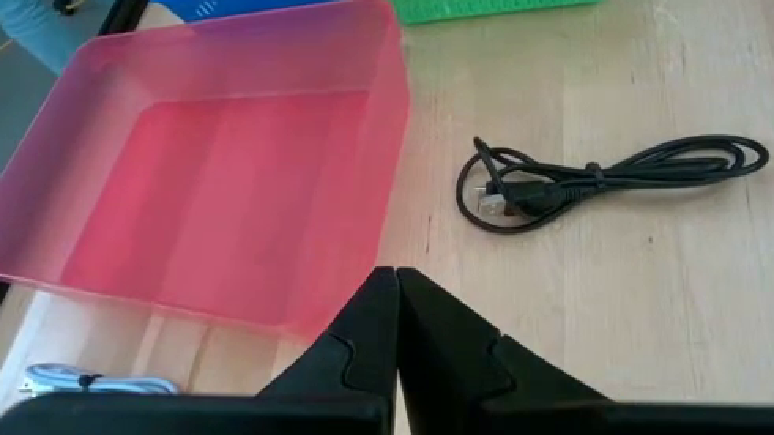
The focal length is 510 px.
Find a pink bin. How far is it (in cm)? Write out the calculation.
Position in the image: (189, 196)
Opposite edges: (160, 305), (213, 21)
Size in the image = sqrt((213 - 160)^2 + (305 - 21)^2) = 289 px
Real size: about 18.9 cm
Distance = focal length * real size / size in the image = 510 * 18.9 / 289 = 33.4 cm
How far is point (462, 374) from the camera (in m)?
0.062
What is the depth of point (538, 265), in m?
0.244
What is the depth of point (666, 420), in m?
0.034
